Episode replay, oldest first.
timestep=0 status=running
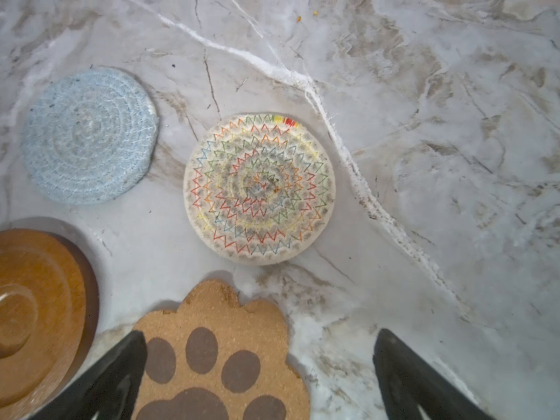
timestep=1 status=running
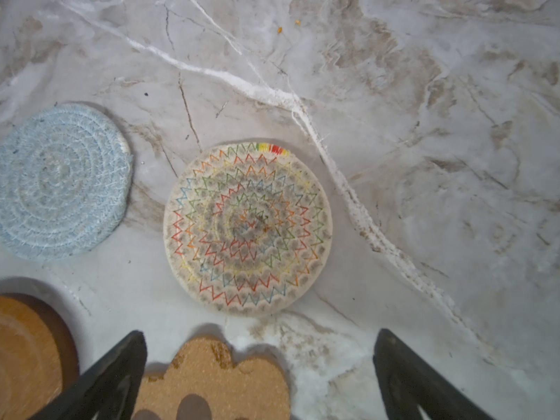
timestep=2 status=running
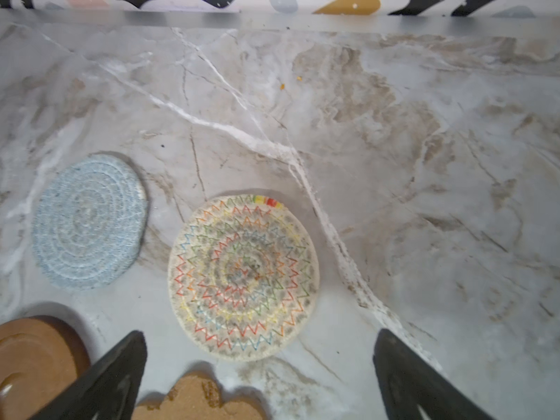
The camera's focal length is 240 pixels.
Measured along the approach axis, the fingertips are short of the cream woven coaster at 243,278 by 0.065 metres.
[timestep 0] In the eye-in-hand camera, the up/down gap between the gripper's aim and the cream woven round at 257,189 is 0.023 metres up.
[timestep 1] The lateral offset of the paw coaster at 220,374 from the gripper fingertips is 0.021 metres to the left.
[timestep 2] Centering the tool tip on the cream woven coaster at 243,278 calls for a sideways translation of 0.010 metres to the left.
